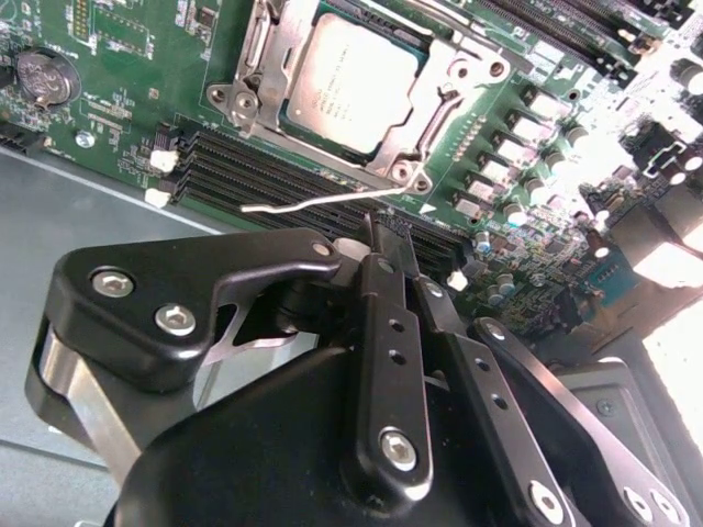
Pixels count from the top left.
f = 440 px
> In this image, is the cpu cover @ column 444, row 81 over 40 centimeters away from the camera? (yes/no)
No.
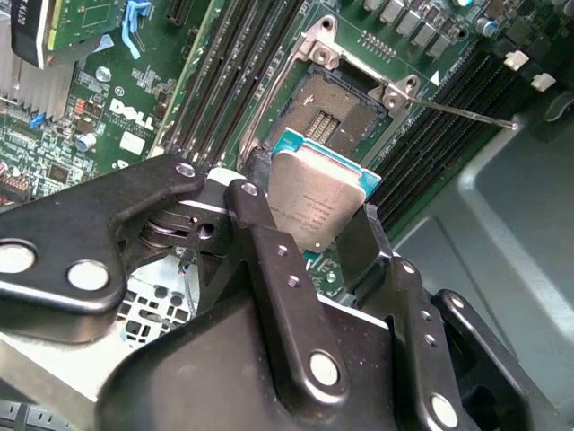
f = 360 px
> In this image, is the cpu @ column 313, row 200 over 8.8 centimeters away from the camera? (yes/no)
Yes.
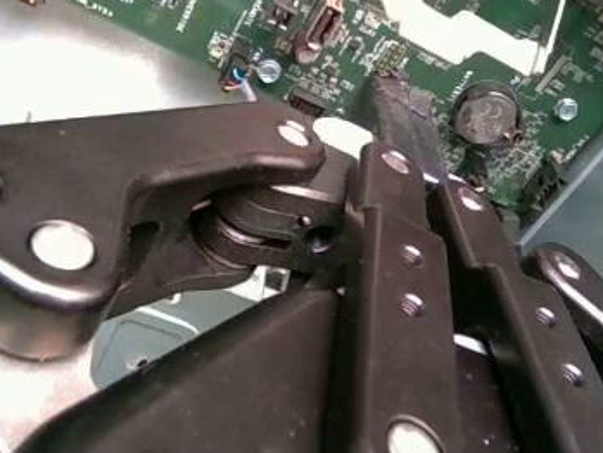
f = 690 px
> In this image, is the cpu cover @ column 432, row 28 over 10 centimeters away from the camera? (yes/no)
Yes.
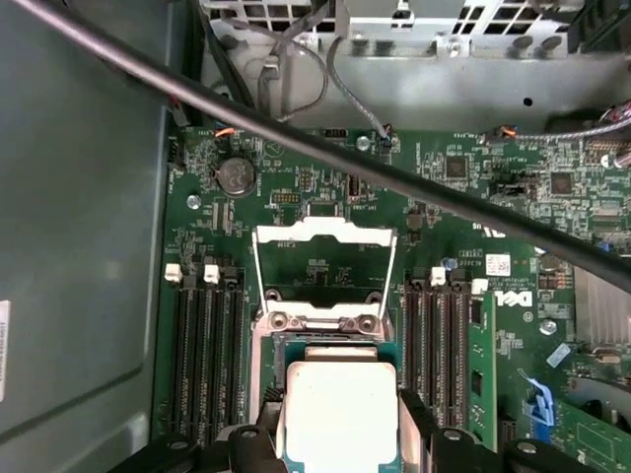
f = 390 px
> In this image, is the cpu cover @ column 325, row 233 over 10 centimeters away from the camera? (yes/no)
Yes.
